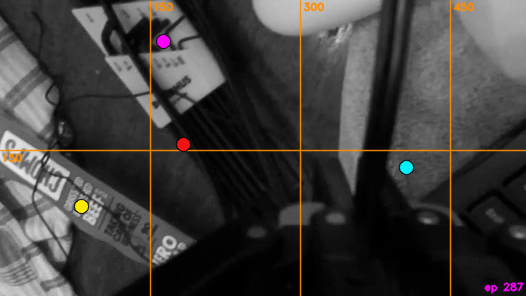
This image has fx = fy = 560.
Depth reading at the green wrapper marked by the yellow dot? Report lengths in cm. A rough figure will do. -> 30 cm
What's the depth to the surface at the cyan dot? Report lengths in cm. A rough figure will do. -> 25 cm
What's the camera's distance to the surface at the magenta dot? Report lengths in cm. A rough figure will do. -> 26 cm
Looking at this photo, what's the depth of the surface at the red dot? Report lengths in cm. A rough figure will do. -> 27 cm
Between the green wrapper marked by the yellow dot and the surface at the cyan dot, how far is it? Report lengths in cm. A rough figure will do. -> 17 cm
